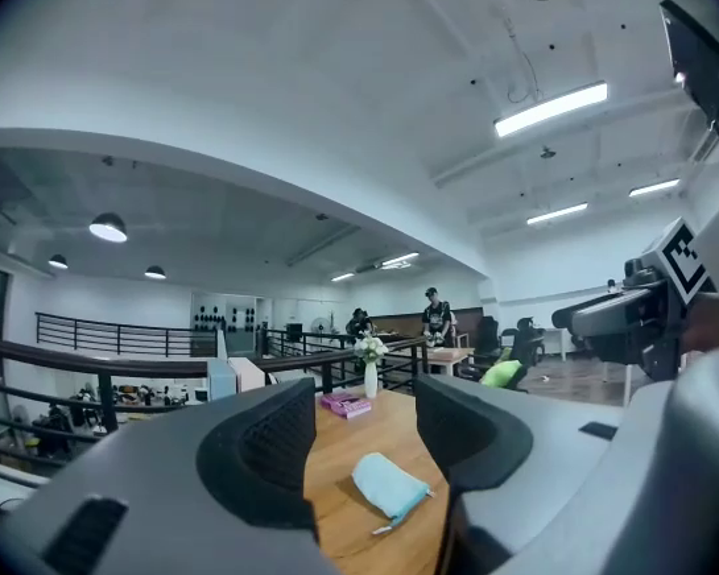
(1) I want to know how far the spot at (474, 191) is from the spot at (544, 236). (in cm) Reply in plain English.
Solution: About 233 centimeters, straight-line.
(2) Less than 90 centimeters from the camera: is that where the spot at (214, 393) is?
Solution: yep
(3) If you measured from the camera, would the spot at (508, 265) or the spot at (474, 191) be closer? Reply in plain English.
Solution: The spot at (474, 191) is nearer.
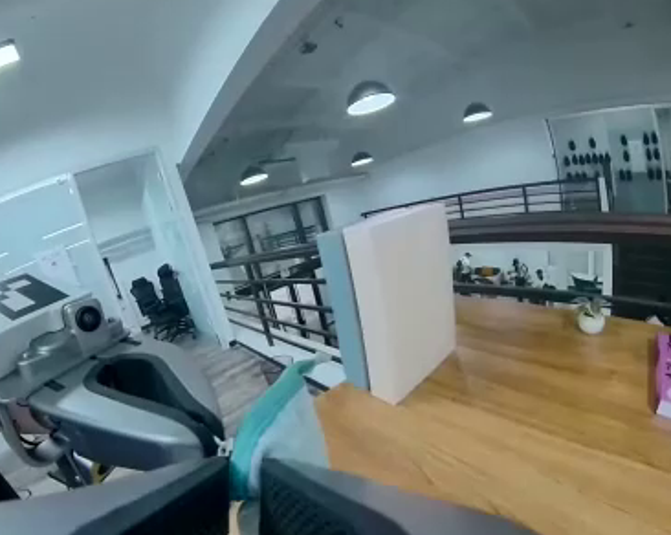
(4) I want to know how far the spot at (290, 94) is from the spot at (134, 138). (in cm) Reply in plain English.
Solution: About 263 centimeters, straight-line.
(5) Less than 770 centimeters from the camera: is that where the spot at (356, 138) is?
Solution: yep
(6) If you measured from the camera, would the spot at (134, 138) or the spot at (239, 196) be closer? Reply in plain English.
Solution: The spot at (134, 138) is nearer.
